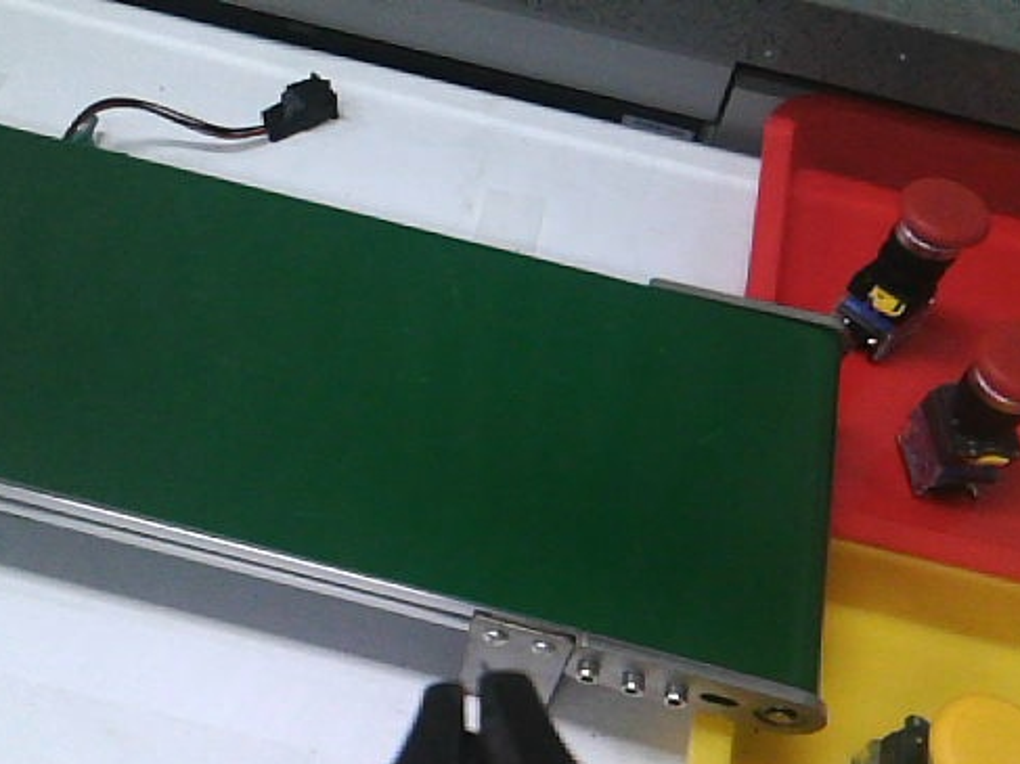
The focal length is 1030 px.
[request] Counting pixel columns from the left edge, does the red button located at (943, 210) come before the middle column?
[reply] no
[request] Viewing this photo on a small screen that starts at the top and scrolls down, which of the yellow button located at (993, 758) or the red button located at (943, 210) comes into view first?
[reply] the red button
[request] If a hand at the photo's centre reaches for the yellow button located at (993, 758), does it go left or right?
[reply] right
